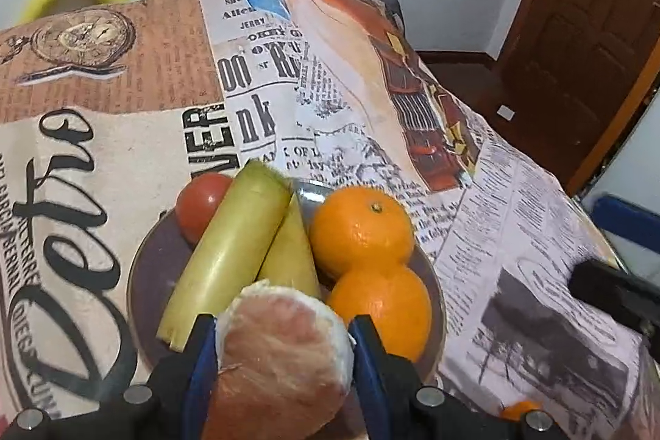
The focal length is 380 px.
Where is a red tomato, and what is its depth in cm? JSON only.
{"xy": [199, 198], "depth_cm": 22.1}
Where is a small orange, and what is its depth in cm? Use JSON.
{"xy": [392, 294], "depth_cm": 17.3}
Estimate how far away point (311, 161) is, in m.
0.318
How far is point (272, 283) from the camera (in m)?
0.202
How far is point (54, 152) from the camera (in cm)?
26.7
